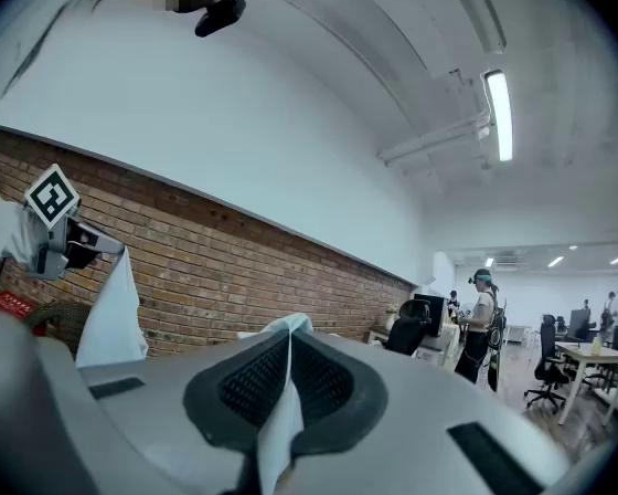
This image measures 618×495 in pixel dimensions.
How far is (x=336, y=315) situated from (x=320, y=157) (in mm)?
1369

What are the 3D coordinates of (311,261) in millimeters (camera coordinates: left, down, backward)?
(-22, 110, -1309)

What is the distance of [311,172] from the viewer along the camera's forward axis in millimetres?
1162

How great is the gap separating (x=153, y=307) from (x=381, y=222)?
6.722 ft

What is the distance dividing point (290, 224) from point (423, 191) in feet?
9.182

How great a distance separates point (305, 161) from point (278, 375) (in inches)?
49.41

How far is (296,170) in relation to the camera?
1077 millimetres

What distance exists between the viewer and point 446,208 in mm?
2574

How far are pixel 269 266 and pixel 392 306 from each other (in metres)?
1.494

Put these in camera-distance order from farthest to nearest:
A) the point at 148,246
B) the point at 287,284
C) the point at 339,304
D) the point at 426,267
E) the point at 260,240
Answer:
the point at 426,267 → the point at 339,304 → the point at 287,284 → the point at 260,240 → the point at 148,246

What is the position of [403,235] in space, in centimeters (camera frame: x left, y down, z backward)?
(-129.3, -15.7, -213.7)

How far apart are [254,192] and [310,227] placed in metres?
0.442

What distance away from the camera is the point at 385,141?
190.5 cm

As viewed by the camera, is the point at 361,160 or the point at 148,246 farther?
the point at 361,160

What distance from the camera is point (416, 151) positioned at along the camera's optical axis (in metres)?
1.596

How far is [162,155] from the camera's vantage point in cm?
57.9

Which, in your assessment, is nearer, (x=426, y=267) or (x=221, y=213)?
(x=221, y=213)

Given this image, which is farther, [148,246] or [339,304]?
[339,304]

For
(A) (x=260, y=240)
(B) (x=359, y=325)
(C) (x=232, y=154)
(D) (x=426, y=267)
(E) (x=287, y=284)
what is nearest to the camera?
(C) (x=232, y=154)

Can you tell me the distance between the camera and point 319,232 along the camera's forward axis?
118.5cm

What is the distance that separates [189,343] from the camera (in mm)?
738

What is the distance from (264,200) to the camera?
929mm

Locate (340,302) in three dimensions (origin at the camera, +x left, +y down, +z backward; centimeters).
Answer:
(-29.8, 51.0, -151.0)
